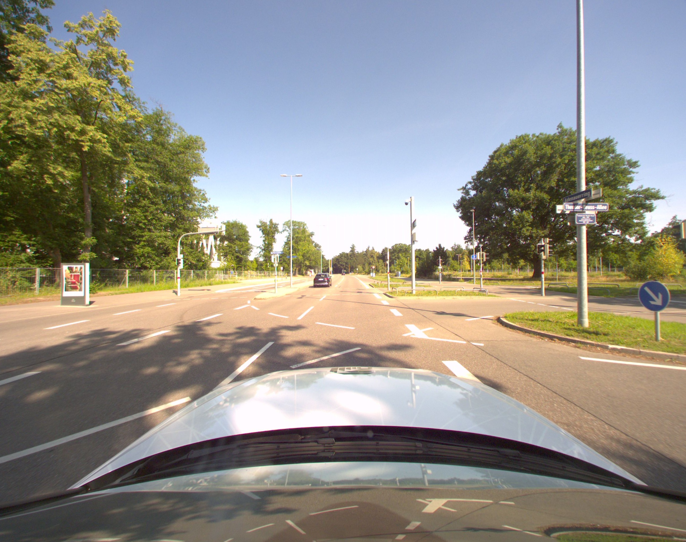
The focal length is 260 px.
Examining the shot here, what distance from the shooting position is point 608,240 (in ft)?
97.3

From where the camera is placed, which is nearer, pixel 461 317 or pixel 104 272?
pixel 461 317

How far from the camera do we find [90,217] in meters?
19.7

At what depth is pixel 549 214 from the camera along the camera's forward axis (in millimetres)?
32558

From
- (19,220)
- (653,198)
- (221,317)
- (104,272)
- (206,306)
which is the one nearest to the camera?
(221,317)

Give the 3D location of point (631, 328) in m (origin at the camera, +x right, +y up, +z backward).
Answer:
(6.46, -1.33, -5.85)

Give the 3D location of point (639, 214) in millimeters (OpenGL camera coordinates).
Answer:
(29974, 5584, -26366)

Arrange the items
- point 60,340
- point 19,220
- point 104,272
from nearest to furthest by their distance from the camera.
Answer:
1. point 60,340
2. point 19,220
3. point 104,272

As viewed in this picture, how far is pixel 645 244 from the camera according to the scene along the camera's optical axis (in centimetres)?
2891

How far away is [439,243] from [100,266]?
4718cm

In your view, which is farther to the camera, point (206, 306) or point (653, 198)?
point (653, 198)

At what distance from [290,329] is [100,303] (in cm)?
1652

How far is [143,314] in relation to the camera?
11.2 m

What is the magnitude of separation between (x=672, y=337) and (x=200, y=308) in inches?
603

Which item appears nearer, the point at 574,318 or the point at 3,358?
the point at 3,358

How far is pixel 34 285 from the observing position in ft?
61.9

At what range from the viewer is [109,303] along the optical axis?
626 inches

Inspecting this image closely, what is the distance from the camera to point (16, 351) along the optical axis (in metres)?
5.57

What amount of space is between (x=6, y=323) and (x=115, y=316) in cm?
347

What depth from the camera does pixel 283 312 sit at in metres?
10.2

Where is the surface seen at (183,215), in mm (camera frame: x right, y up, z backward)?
(-24662, 7953, -38557)

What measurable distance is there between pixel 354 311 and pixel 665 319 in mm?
8935

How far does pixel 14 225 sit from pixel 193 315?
20523mm
